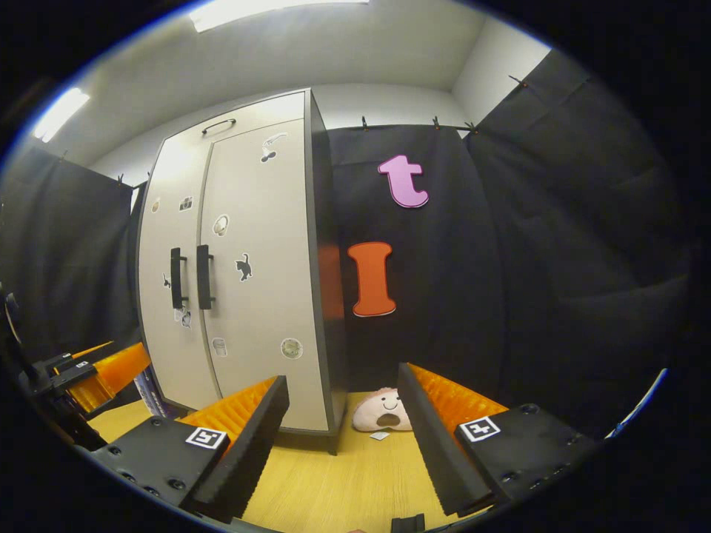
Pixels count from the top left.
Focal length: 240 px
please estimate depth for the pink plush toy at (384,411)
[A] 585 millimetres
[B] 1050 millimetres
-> A
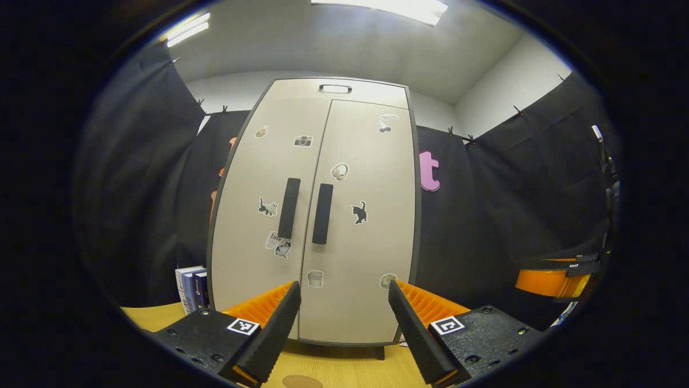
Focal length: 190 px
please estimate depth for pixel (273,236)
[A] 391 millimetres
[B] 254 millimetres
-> A
